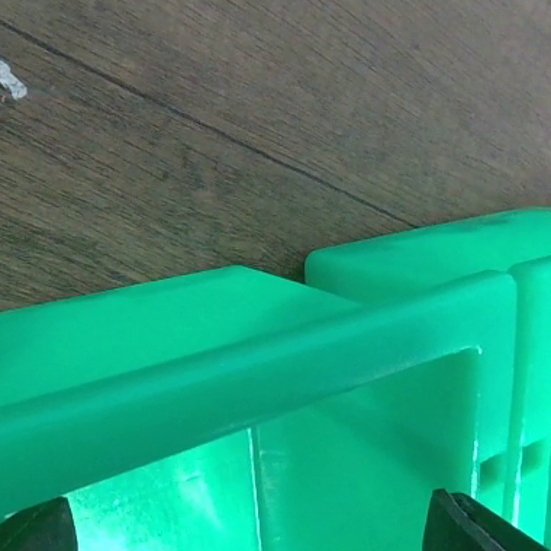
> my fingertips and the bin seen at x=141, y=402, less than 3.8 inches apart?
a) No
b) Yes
b
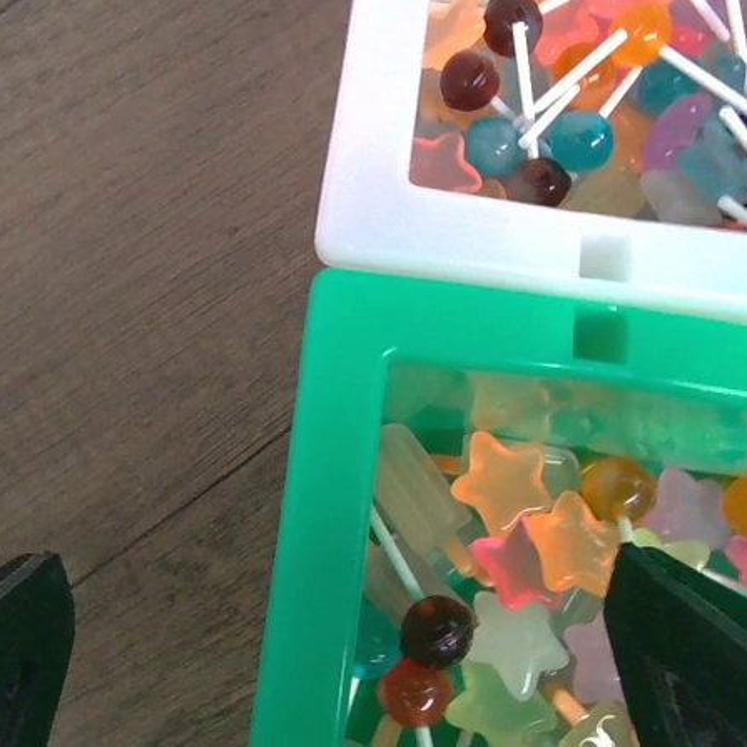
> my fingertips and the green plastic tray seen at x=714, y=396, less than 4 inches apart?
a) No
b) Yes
b
